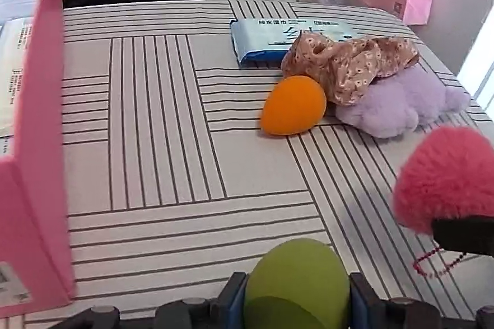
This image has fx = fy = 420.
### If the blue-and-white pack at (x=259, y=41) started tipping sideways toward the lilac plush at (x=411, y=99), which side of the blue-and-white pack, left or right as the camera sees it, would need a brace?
right

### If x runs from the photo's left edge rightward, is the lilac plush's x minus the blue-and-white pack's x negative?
no

